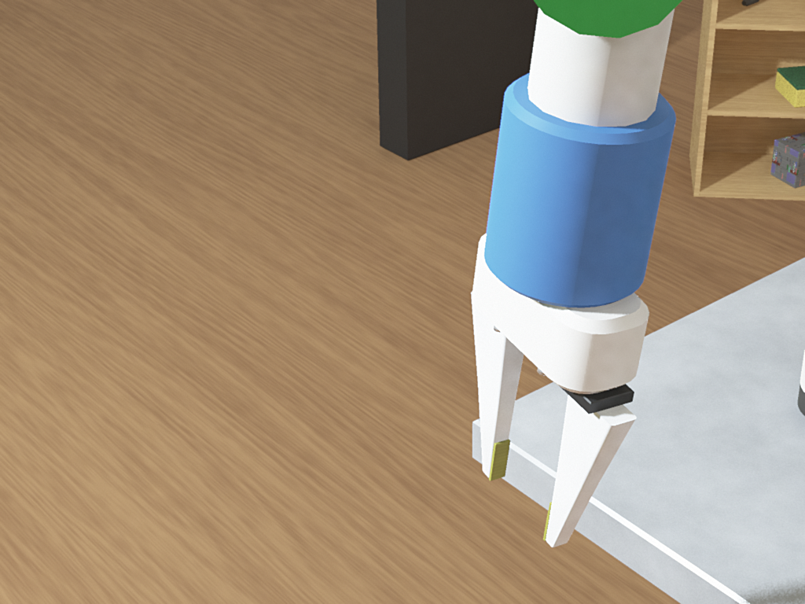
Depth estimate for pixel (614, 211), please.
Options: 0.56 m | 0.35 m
0.56 m
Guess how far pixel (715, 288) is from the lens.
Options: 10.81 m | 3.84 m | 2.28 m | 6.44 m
2.28 m
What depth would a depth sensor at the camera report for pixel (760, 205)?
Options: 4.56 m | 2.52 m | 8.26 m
2.52 m
